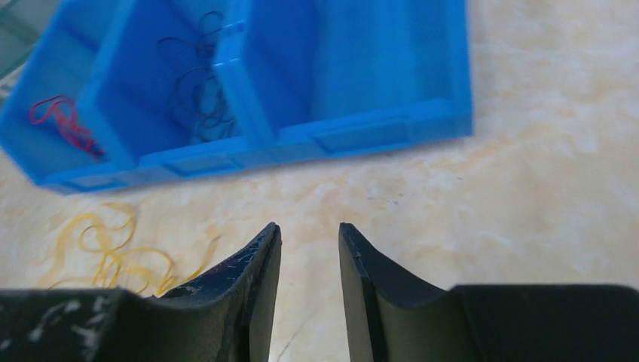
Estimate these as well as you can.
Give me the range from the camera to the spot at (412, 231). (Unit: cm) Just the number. 24.0
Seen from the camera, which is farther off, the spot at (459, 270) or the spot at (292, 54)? spot at (292, 54)
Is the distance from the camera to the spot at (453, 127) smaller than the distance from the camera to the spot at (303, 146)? Yes.
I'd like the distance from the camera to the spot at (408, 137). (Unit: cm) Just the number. 23.3
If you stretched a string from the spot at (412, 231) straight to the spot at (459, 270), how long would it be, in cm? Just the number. 4.1
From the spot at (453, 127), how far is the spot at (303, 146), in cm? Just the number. 10.9
